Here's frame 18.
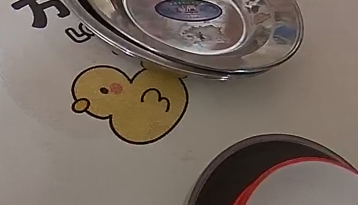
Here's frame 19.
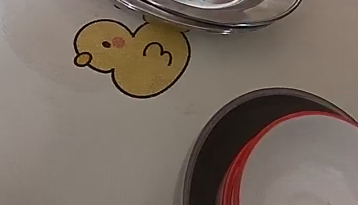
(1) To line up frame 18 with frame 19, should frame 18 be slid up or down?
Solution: up
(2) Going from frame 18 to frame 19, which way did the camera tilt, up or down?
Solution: down
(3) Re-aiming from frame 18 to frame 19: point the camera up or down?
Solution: down
